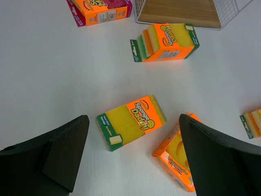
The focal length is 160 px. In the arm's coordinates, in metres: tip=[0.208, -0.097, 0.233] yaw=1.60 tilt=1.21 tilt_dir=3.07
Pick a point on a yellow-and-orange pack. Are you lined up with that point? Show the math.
Yellow-and-orange pack: pixel (131, 122)
Spot straight below the gripper: (112, 134)
Gap right in the image ≈ 0.036 m
Gap up in the image ≈ 0.025 m
Image right, in the arm's axes = (cos(yaw), sin(yaw)) = (cos(1.60), sin(1.60)) = (-0.029, 1.000)
Image up, in the arm's axes = (-sin(yaw), cos(yaw)) = (-1.000, -0.029)
Move = gap right × image right + gap up × image up = 0.036 × (-0.029, 1.000) + 0.025 × (-1.000, -0.029) = (-0.026, 0.035) m
Target = tip + move = (0.208, -0.097) + (-0.026, 0.035) = (0.182, -0.062) m
Distance to move = √((-0.026)² + 0.035²) = 0.044 m
Lined up (within 0.02 m)? 0.044 ≥ 0.02, so no
